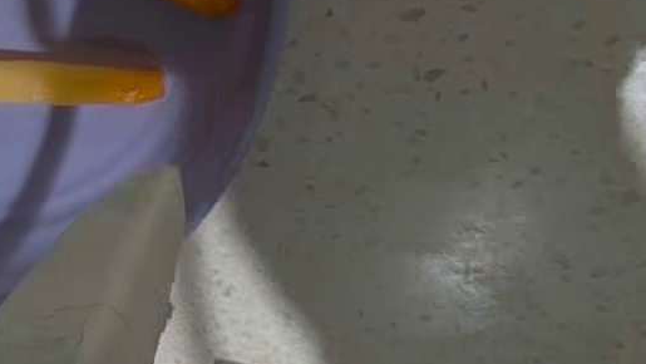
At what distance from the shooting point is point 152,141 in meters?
0.20

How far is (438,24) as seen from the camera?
182mm

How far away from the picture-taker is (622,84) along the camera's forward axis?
18.1 cm

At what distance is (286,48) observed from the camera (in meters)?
0.19

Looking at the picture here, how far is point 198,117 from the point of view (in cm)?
19.1

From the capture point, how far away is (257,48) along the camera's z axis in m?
0.17

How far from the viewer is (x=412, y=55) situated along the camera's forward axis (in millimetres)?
186

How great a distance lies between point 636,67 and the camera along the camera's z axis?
7.04 inches
